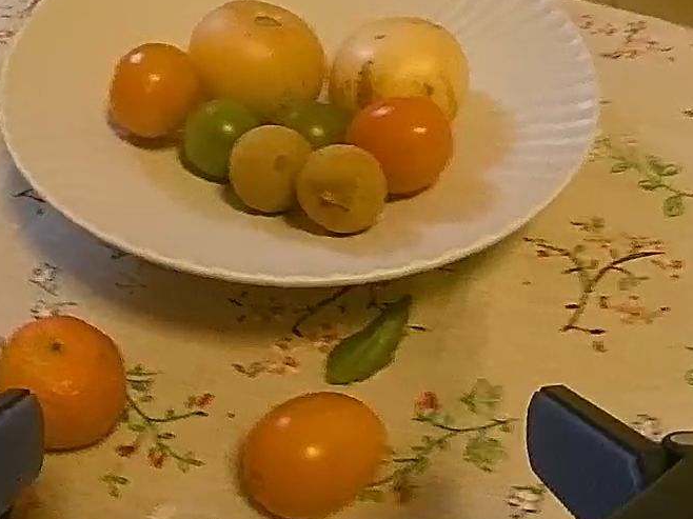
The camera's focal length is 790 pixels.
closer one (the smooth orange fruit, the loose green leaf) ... smooth orange fruit
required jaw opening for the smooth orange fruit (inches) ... 1.6
